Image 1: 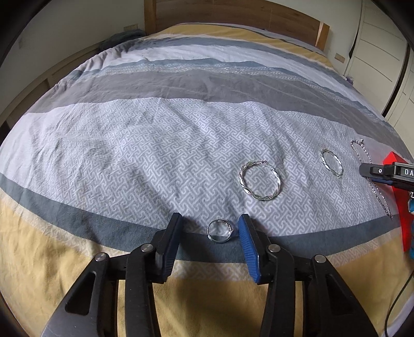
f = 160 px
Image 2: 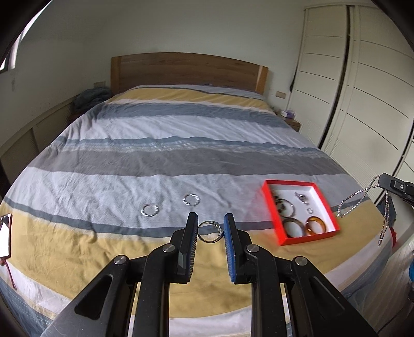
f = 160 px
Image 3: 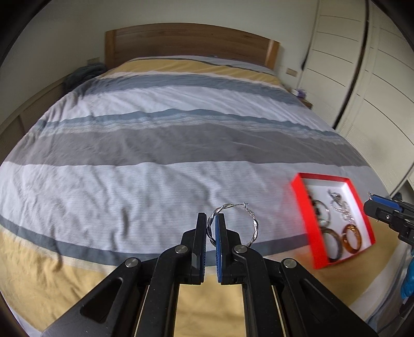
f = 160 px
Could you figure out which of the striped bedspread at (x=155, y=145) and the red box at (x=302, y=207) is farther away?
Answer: The striped bedspread.
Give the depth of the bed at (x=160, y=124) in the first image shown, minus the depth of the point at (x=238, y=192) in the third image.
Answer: -118 millimeters.
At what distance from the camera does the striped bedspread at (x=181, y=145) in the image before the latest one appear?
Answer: Roughly 612 millimeters.
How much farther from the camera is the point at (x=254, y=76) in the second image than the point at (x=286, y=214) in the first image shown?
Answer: 1484 millimeters.
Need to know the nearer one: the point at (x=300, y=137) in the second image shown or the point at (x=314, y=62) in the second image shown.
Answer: The point at (x=300, y=137) in the second image shown.
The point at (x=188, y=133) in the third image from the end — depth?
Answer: Roughly 163 millimeters.
